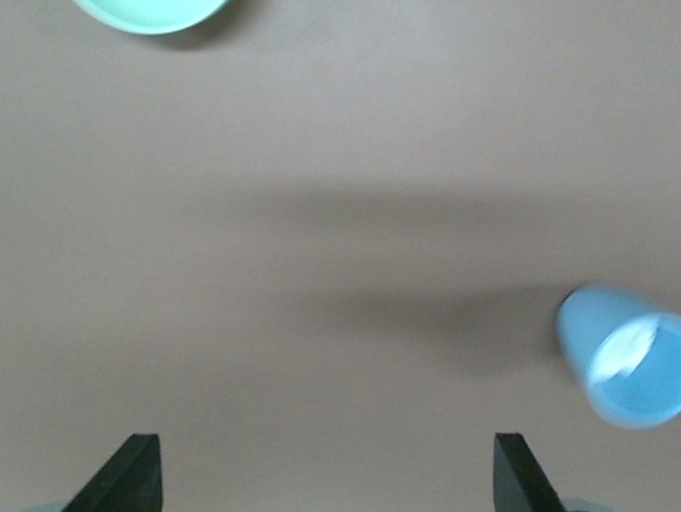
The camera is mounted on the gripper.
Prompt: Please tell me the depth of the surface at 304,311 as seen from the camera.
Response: Estimated at 48.0 centimeters.

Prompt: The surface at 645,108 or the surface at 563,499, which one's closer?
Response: The surface at 645,108 sits closer.

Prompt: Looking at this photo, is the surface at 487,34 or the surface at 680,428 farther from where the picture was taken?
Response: The farther one is the surface at 680,428.

